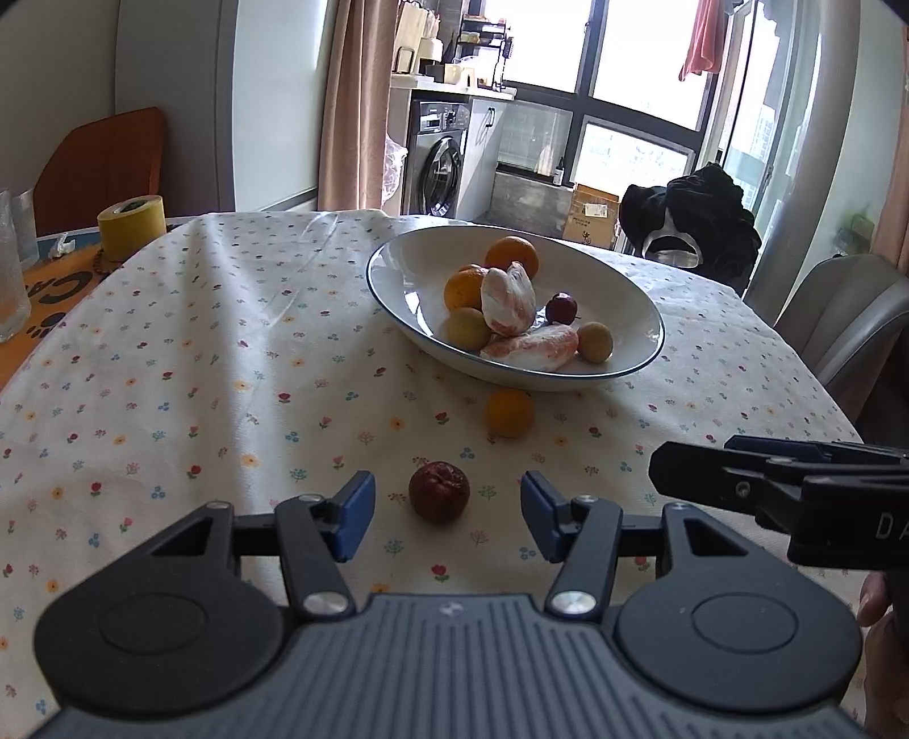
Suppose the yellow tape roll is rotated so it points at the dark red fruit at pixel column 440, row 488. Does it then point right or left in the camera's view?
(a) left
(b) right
(b)
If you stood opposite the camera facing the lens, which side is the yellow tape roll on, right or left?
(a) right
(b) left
(a)
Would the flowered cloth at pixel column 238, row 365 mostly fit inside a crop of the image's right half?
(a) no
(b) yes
(a)
